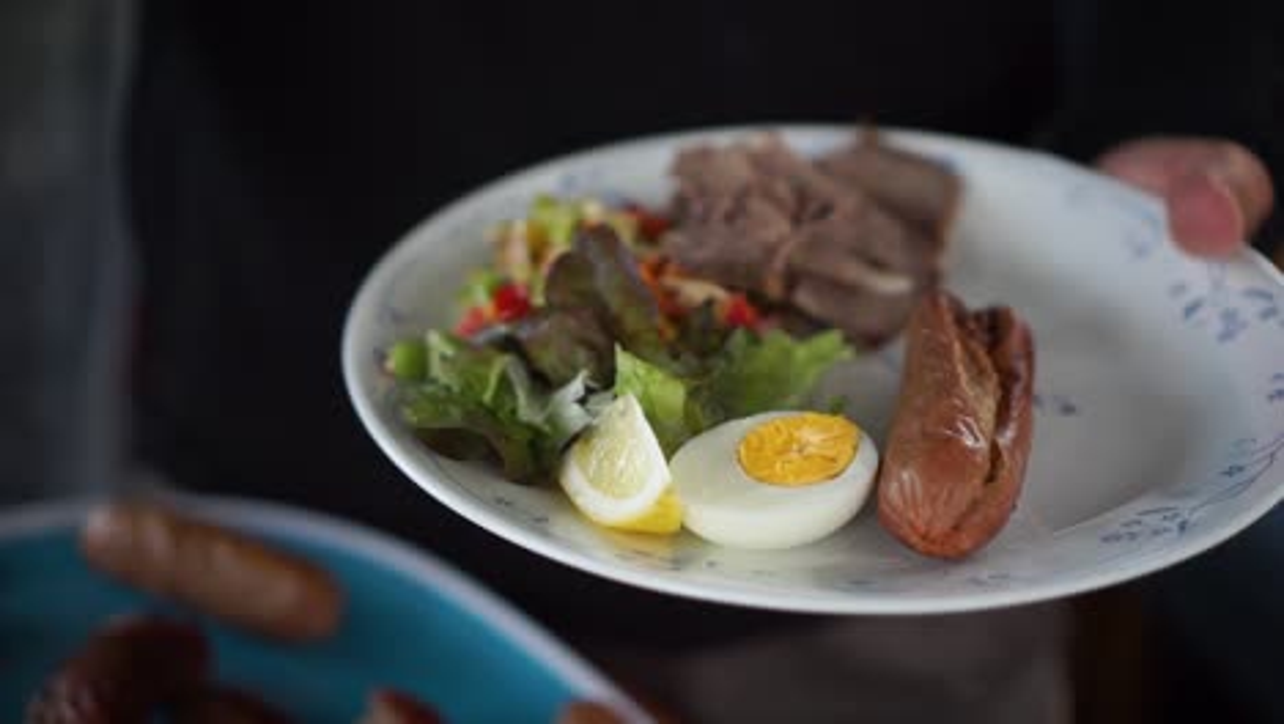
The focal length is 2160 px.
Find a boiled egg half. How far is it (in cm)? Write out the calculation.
Position in the image: (775, 478)
Opposite edges: (679, 495), (876, 462)
Span in the image = √((876 − 679)² + (495 − 462)²) = 200 px
True span ≈ 5.4 cm
Distance from the camera = focal length × true span ÷ span in the image = 2160 × 5.4 ÷ 200 = 58.3 cm
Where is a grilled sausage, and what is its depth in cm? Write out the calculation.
Position in the image: (958, 429)
Opposite edges: (936, 555), (978, 311)
Span in the image = √((978 − 936)² + (555 − 311)²) = 248 px
True span ≈ 6.6 cm
Distance from the camera = focal length × true span ÷ span in the image = 2160 × 6.6 ÷ 248 = 57.5 cm
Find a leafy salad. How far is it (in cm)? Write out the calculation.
Position in the image: (593, 346)
Opposite edges: (390, 357), (835, 330)
Span in the image = √((835 − 390)² + (357 − 330)²) = 446 px
True span ≈ 13.0 cm
Distance from the camera = focal length × true span ÷ span in the image = 2160 × 13.0 ÷ 446 = 63.0 cm
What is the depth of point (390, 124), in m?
0.787
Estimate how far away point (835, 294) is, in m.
0.691
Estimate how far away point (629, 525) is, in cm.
58.0
